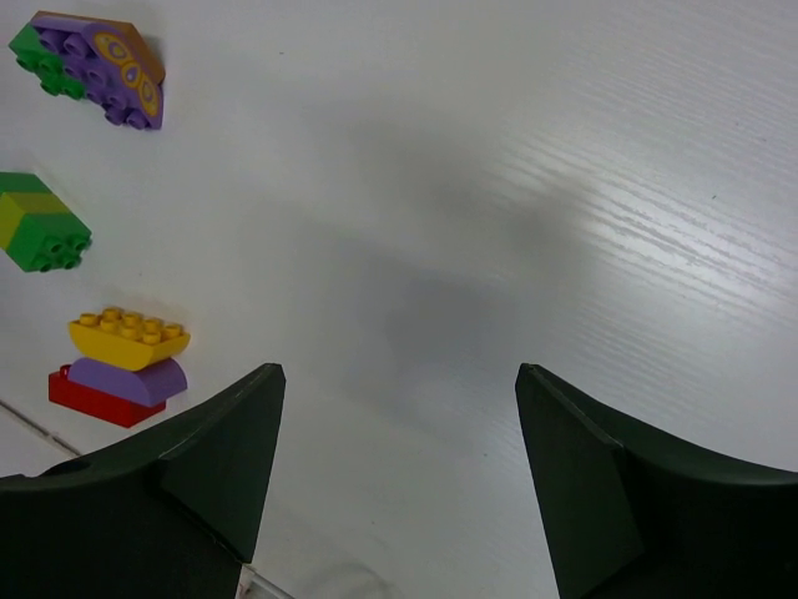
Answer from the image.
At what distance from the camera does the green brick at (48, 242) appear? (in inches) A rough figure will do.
12 inches
